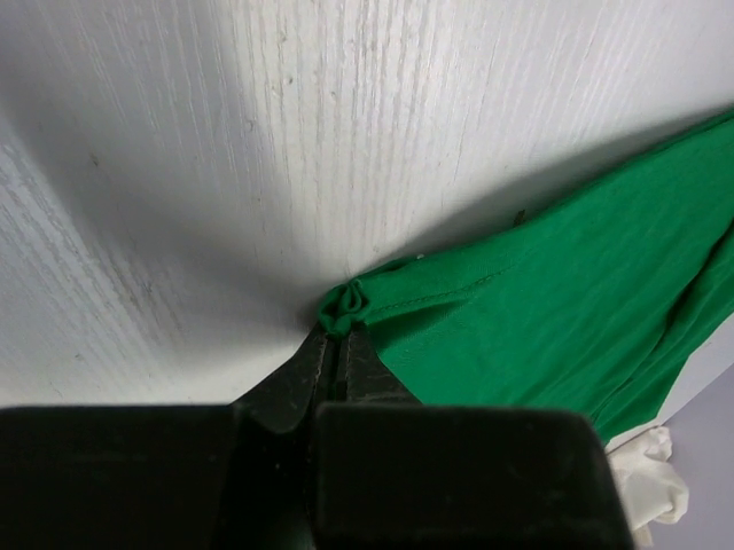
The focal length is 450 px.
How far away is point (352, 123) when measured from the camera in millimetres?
103

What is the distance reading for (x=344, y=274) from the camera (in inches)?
5.39

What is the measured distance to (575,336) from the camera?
23.9 centimetres

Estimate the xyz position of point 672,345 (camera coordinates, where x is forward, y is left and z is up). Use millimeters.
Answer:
(306, -216, -46)

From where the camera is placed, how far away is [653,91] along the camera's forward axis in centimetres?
14.0

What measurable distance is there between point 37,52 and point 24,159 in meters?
0.019

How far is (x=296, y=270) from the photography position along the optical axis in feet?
0.417

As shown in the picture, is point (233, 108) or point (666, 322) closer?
point (233, 108)

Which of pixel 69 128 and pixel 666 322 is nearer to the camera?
pixel 69 128

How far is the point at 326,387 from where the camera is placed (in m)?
0.092

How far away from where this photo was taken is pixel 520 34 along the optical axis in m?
0.105

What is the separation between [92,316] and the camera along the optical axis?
10.8 centimetres

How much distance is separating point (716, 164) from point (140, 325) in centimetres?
21.8

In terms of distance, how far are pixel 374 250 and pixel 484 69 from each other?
5.6 centimetres

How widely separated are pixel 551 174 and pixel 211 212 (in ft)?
0.354

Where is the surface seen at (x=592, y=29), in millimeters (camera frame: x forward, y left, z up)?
(113, -60, 64)

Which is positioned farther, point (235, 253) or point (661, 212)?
point (661, 212)

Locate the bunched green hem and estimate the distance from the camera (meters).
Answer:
[348, 305], 0.142 meters
